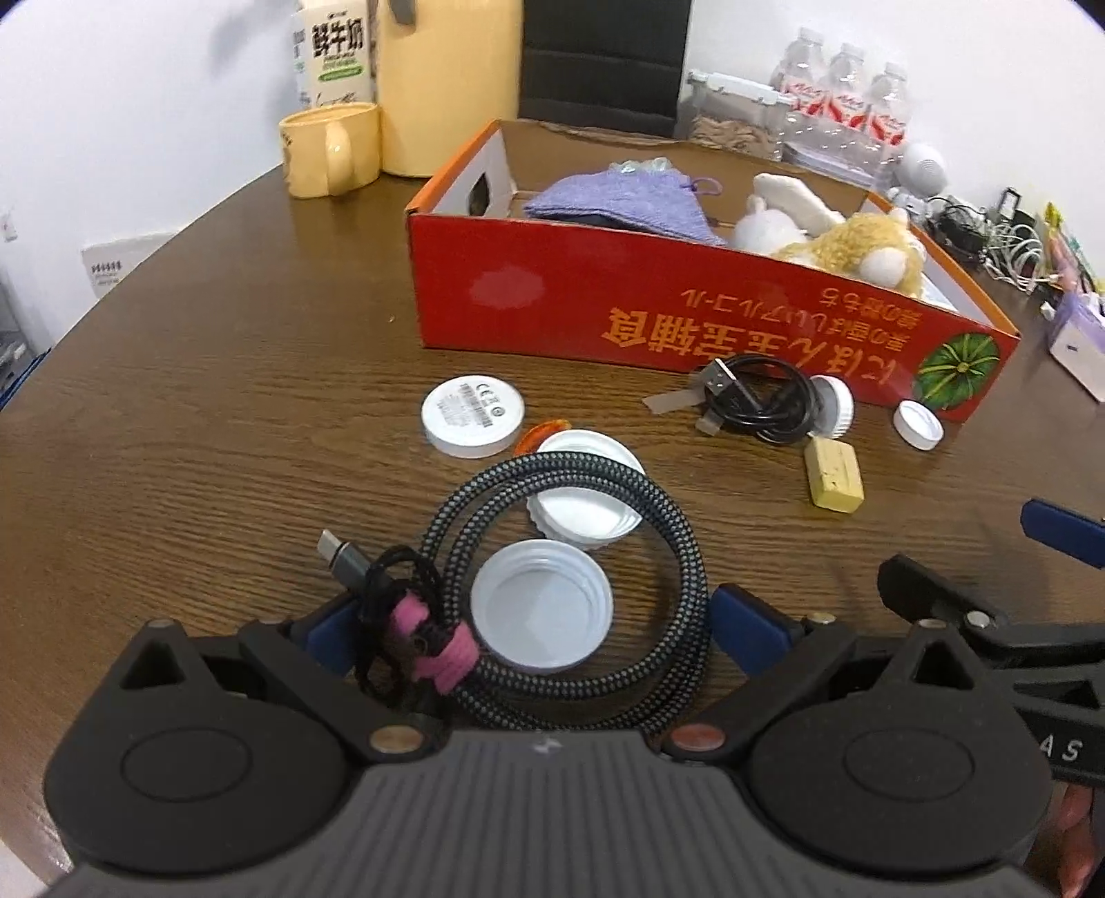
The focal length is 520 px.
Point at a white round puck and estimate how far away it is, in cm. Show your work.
Location: (474, 414)
Edge pixels: (421, 417), (524, 417)
Apparent span = 524 - 421 = 103 px
Real span: about 4.1 cm
Depth = focal length * real span / apparent span = 520 * 4.1 / 103 = 20.7 cm
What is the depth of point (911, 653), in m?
0.072
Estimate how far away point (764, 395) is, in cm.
22.5
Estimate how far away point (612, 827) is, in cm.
4.4
